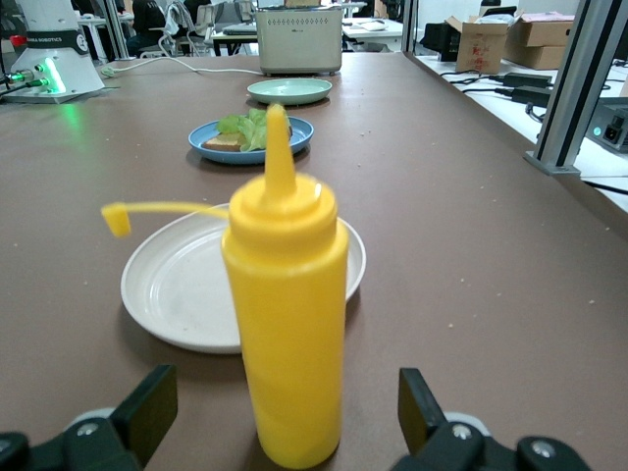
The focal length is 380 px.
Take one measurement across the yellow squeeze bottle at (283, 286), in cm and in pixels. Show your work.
True span: about 4.1 cm
Opposite edges: (231, 284), (345, 289)
Span in the image = sqrt((345 - 231)^2 + (289 - 284)^2) = 114 px
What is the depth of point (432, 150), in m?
0.599
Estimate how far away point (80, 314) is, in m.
0.301
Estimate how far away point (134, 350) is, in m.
0.269
